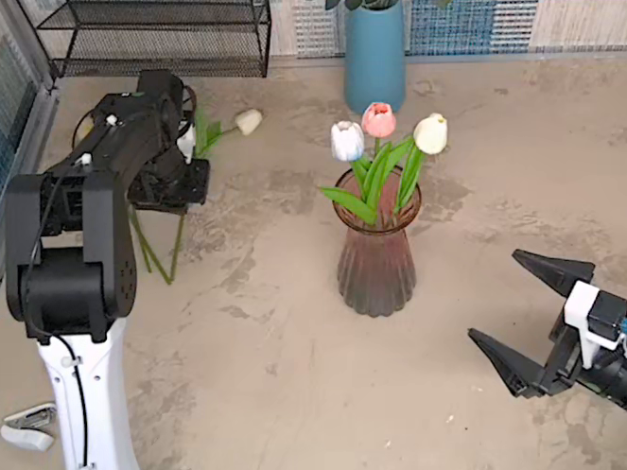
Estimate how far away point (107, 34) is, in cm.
121.3
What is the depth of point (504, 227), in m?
1.032
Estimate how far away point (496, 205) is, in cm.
105.4
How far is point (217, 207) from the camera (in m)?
1.049
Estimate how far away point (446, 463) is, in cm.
83.1
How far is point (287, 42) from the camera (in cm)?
124.4
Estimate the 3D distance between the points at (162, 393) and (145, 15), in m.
0.605
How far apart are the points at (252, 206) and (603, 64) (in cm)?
65.2
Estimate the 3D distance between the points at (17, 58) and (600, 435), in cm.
103.8
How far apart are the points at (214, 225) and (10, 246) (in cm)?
44.6
